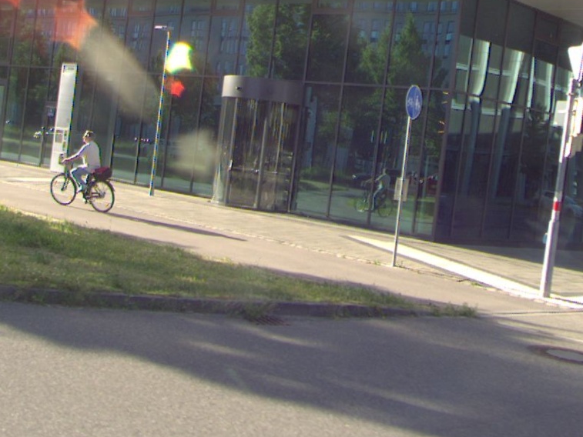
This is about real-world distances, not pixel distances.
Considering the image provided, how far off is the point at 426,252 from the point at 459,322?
286 inches

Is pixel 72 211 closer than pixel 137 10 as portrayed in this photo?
Yes

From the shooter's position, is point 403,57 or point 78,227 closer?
point 78,227

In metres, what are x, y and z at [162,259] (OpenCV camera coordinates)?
(-1.85, 0.56, 10.86)

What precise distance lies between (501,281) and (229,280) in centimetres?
630

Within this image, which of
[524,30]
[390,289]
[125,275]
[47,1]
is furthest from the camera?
[47,1]

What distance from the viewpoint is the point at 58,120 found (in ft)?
86.8

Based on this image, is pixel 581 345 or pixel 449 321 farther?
pixel 449 321

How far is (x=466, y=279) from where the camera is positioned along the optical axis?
13476mm

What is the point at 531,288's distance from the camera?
44.4 feet

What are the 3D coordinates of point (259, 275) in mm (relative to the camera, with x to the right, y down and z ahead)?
(-452, 762, 10664)

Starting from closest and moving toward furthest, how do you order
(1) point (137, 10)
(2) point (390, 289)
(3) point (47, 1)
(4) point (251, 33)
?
1. (2) point (390, 289)
2. (1) point (137, 10)
3. (3) point (47, 1)
4. (4) point (251, 33)

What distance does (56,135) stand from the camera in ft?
87.5

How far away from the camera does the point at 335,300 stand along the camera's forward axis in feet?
28.9

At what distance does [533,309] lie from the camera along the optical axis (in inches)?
446

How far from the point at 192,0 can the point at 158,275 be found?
18172 millimetres

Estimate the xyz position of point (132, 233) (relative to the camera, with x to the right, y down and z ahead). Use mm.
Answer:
(-3003, 258, 14370)

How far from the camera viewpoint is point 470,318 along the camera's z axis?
9764 mm

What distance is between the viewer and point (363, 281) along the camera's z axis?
1202cm

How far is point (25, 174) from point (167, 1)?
7.67 metres

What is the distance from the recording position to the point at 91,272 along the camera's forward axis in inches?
338

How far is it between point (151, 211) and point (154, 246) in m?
5.70

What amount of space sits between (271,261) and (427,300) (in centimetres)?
312
